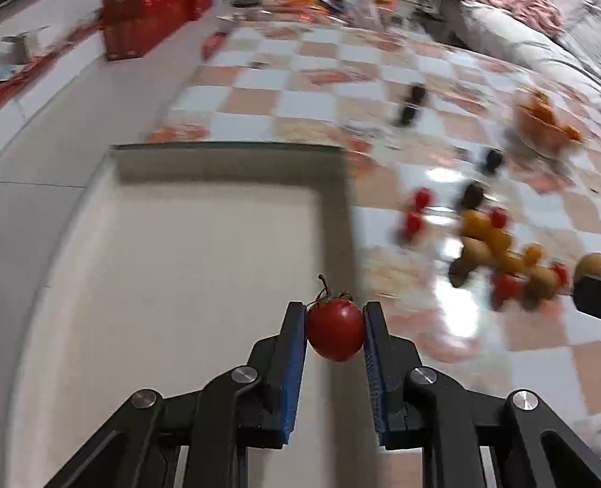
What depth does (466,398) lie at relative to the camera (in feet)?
0.218

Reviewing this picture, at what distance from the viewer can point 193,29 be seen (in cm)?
206.2

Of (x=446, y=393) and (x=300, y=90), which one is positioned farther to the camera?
(x=300, y=90)

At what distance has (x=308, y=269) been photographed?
226 mm

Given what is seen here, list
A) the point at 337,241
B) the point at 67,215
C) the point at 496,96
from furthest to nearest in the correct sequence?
the point at 67,215 → the point at 496,96 → the point at 337,241

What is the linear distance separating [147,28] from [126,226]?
86.07 inches

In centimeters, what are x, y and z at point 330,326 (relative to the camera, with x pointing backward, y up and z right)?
(-11.0, -2.8, 1.0)

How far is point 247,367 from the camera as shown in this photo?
8.5 cm

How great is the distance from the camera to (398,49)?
1.619 ft

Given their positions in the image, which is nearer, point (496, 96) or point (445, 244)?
point (445, 244)

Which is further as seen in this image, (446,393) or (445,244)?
(445,244)

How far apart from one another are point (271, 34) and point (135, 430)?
0.611 meters

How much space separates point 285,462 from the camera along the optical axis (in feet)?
0.491

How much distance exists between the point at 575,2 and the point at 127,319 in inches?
100.85

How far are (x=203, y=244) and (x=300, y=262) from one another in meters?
0.073

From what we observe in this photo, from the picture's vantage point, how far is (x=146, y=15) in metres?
1.600

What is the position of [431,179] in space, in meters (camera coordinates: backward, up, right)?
(-0.294, 0.061, 0.124)

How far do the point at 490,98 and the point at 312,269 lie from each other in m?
0.420

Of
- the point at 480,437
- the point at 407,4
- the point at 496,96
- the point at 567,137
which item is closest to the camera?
the point at 480,437

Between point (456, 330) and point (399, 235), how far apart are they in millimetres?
87

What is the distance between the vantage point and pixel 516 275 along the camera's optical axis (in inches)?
8.66

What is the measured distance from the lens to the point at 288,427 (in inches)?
2.88

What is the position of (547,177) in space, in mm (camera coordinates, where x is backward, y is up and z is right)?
(-310, 77, 291)
